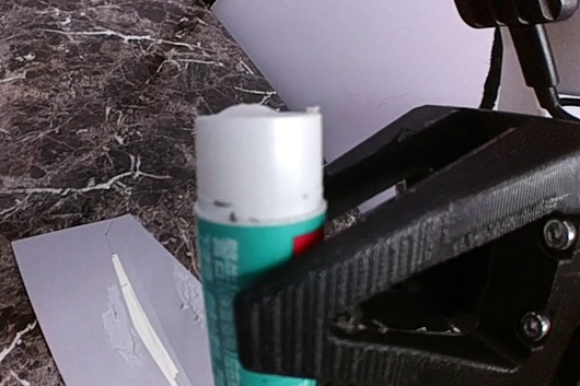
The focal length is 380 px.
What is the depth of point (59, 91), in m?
0.386
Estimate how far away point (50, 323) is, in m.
0.273
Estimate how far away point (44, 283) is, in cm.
28.5
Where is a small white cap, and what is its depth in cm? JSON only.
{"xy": [258, 152], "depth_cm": 5.7}
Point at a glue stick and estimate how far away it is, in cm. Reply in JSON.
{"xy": [261, 206], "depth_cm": 5.8}
